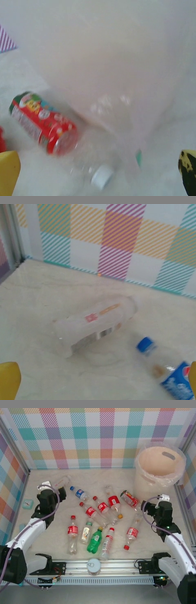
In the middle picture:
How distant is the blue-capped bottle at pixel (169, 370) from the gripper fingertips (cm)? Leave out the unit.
21.1

